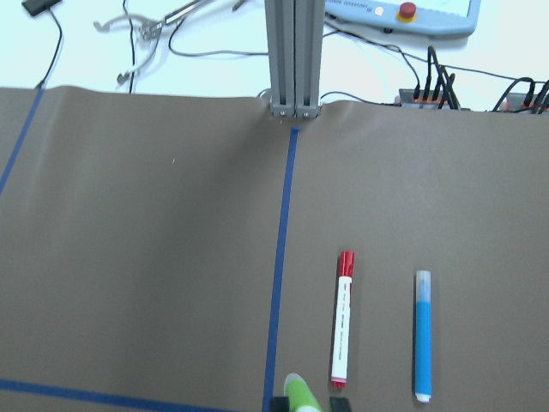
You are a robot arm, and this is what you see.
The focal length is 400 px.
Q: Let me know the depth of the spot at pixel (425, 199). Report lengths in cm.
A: 49.5
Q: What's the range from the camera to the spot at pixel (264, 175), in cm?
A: 50.5
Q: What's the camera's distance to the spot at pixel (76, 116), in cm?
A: 53.0
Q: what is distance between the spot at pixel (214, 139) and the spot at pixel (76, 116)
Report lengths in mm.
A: 189
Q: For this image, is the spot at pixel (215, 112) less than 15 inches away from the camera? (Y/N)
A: N
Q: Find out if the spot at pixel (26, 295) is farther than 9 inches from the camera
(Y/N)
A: Y
